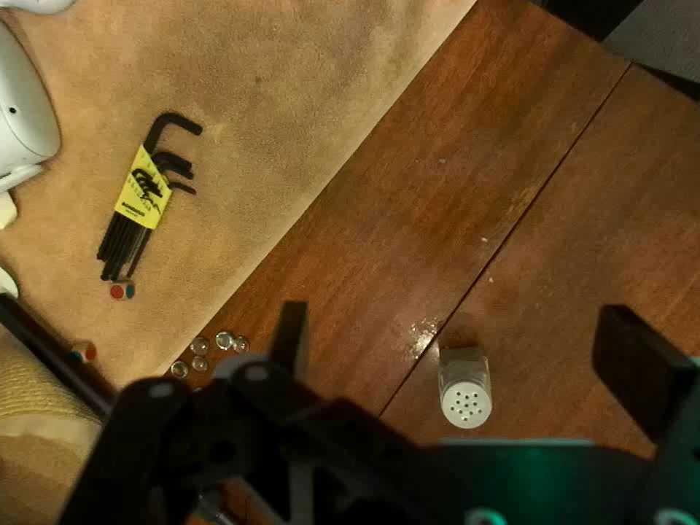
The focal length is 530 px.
Please compare the spot at (351, 130) and the spot at (348, 496) and say which is nearer to the camera. Tell me briefly. The spot at (348, 496), I think.
How far is the spot at (574, 173) from where the picture was taken, in cm? Round it. Tell me briefly. 50 cm or so.
how far apart the spot at (490, 364) and the spot at (10, 230)
(Unit: cm) Round it. Tell me briefly. Straight line: 55 cm.
